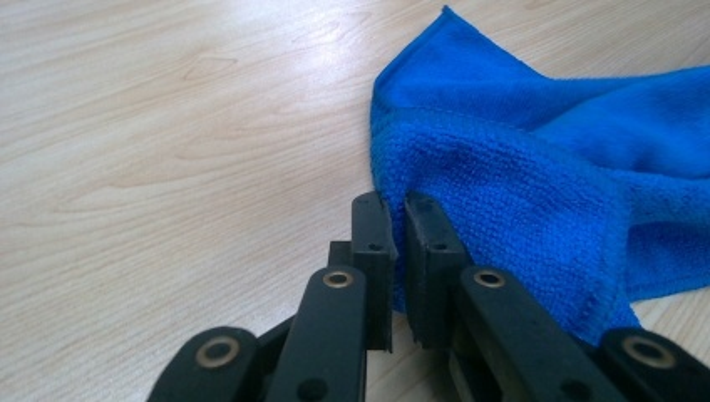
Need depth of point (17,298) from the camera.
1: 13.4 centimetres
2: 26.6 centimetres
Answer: 1
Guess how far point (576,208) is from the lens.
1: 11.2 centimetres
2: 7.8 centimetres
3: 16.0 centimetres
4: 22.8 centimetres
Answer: 1
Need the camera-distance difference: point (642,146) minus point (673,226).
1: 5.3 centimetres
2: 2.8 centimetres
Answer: 2
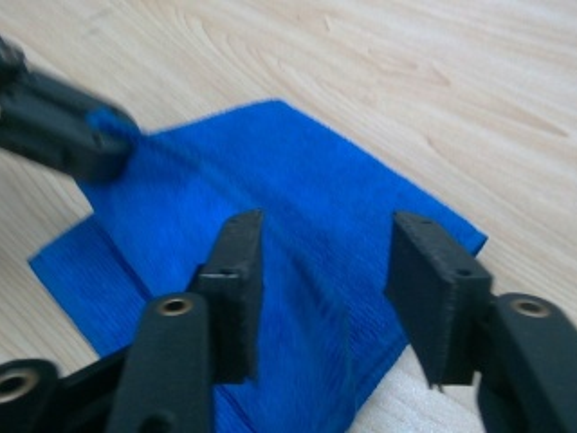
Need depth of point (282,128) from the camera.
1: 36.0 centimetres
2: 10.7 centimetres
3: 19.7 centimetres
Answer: 3
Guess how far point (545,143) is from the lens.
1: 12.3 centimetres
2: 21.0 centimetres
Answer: 2
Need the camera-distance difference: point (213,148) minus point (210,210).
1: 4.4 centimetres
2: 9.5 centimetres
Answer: 1
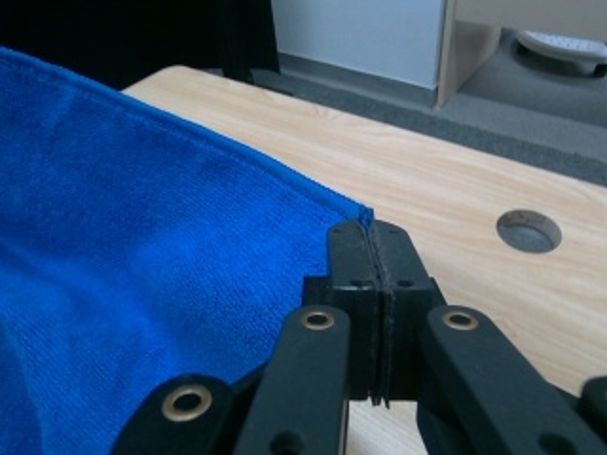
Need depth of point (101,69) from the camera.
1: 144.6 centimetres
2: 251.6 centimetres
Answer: 1
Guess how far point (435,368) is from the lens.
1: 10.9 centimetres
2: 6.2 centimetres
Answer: 2
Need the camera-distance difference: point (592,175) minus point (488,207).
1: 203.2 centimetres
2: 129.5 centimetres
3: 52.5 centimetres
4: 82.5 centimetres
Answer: 4
